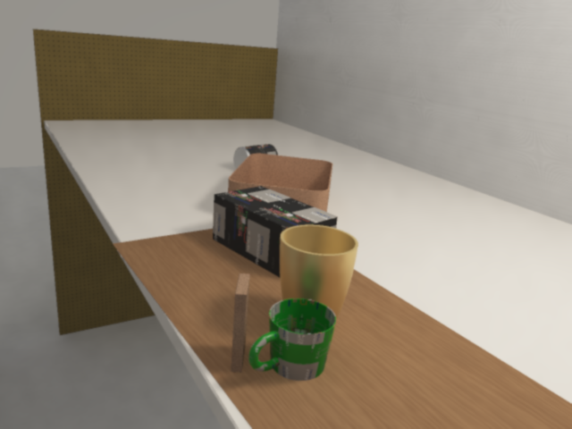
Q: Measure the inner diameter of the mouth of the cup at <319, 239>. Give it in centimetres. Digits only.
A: 9
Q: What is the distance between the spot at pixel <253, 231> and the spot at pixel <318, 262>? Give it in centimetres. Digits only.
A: 24
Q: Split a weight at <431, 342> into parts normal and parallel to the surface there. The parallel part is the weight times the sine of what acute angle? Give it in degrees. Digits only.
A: 0
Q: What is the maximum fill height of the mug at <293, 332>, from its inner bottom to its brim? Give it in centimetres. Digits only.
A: 6
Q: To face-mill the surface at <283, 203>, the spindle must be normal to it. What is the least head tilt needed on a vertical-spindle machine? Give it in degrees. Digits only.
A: 0
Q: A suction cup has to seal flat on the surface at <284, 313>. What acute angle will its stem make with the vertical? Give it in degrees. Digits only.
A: 85
